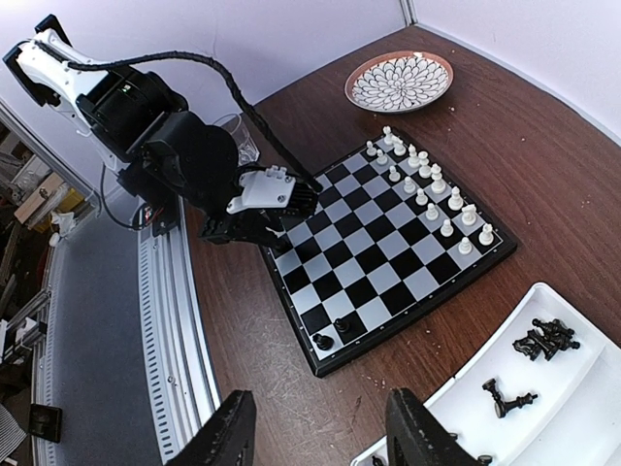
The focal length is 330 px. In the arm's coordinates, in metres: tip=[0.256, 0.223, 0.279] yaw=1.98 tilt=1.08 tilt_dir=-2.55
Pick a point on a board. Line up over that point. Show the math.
Board: at (367, 262)
Going straight down, the gripper lands at: (405, 424)
Gap right in the image ≈ -0.022 m
Gap up in the image ≈ 0.195 m
Image right, in the arm's axes = (cos(yaw), sin(yaw)) = (cos(1.98), sin(1.98)) = (-0.398, 0.917)
Image up, in the arm's axes = (-sin(yaw), cos(yaw)) = (-0.917, -0.398)
Move = gap right × image right + gap up × image up = -0.022 × (-0.398, 0.917) + 0.195 × (-0.917, -0.398) = (-0.170, -0.098) m
New position = tip + move = (0.256, 0.223) + (-0.170, -0.098) = (0.086, 0.125) m
Length of the move = √((-0.170)² + (-0.098)²) = 0.196 m
Already lined up (within 0.02 m)? 0.196 ≥ 0.02, so no
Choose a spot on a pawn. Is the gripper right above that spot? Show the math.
Pawn: at (395, 175)
Going straight down, the gripper lands at: (405, 424)
Gap right in the image ≈ 0.035 m (measured parallel to the ground, though from here the point appears left of the landing spot)
Gap up in the image ≈ 0.319 m
Image right, in the arm's axes = (cos(yaw), sin(yaw)) = (cos(1.98), sin(1.98)) = (-0.398, 0.917)
Image up, in the arm's axes = (-sin(yaw), cos(yaw)) = (-0.917, -0.398)
Move = gap right × image right + gap up × image up = 0.035 × (-0.398, 0.917) + 0.319 × (-0.917, -0.398) = (-0.306, -0.095) m
New position = tip + move = (0.256, 0.223) + (-0.306, -0.095) = (-0.050, 0.128) m
Length of the move = √((-0.306)² + (-0.095)²) = 0.320 m
Lined up (within 0.02 m)? 0.320 ≥ 0.02, so no
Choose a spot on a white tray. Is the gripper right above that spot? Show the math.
White tray: at (570, 426)
Going straight down, the gripper lands at: (405, 424)
Gap right in the image ≈ 0.175 m
Gap up in the image ≈ -0.042 m
Image right, in the arm's axes = (cos(yaw), sin(yaw)) = (cos(1.98), sin(1.98)) = (-0.398, 0.917)
Image up, in the arm's axes = (-sin(yaw), cos(yaw)) = (-0.917, -0.398)
Move = gap right × image right + gap up × image up = 0.175 × (-0.398, 0.917) + (-0.042) × (-0.917, -0.398) = (-0.031, 0.177) m
New position = tip + move = (0.256, 0.223) + (-0.031, 0.177) = (0.225, 0.400) m
Length of the move = √((-0.031)² + 0.177²) = 0.180 m
Lined up (within 0.02 m)? 0.180 ≥ 0.02, so no
